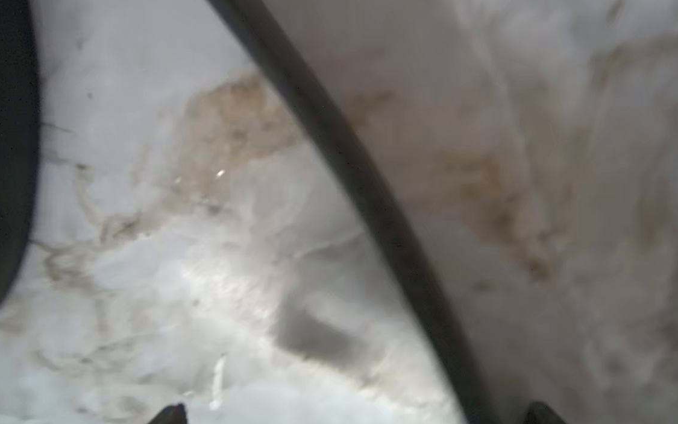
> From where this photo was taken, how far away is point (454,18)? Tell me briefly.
8.4 cm, roughly.
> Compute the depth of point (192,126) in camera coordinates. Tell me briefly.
About 11.1 cm.
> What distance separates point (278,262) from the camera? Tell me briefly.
It's about 11.1 cm away.
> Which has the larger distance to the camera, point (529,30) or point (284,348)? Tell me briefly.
Point (284,348) is the farther one.
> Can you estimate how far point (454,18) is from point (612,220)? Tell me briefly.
Roughly 5.1 cm in a straight line.
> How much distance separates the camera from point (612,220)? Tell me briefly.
The camera is 8.2 cm from point (612,220).
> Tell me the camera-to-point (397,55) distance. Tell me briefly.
Point (397,55) sits about 8.9 cm away.
